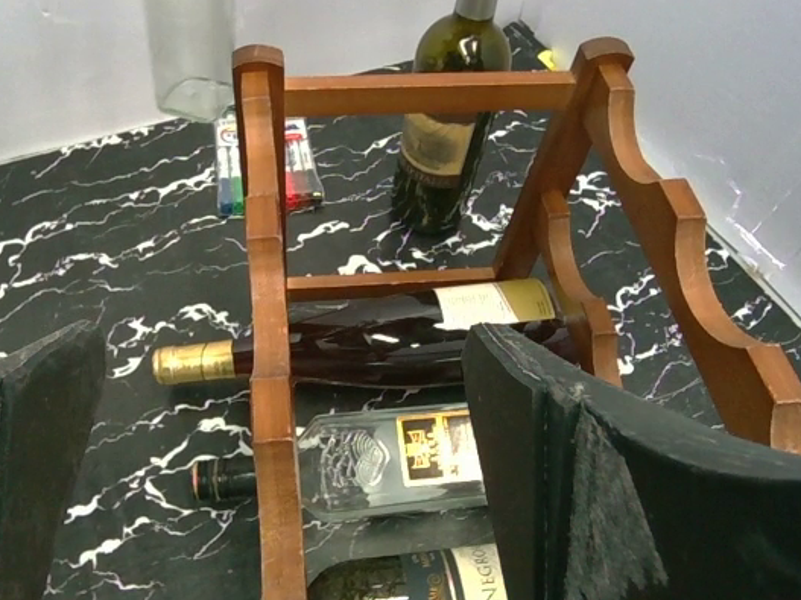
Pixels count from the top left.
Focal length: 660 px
**Question:** The wine bottle located at (388, 461) sideways from the fingers: how far? No need to be exact. Tell me briefly.
**Answer:** Just about 53 mm to the right.

**Question:** Must the jaws be moved left so they line up with the wine rack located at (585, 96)? (yes/no)
**Answer:** no

**Question:** Moving forward 200 mm along where it's aimed, does the hand stay short of the wine bottle located at (388, 461)? (yes/no)
**Answer:** no

**Question:** how far is the wine rack in front of gripper along the direction its pointing
No need to be exact. Tell me briefly.
**Answer:** The wine rack is 246 mm ahead.

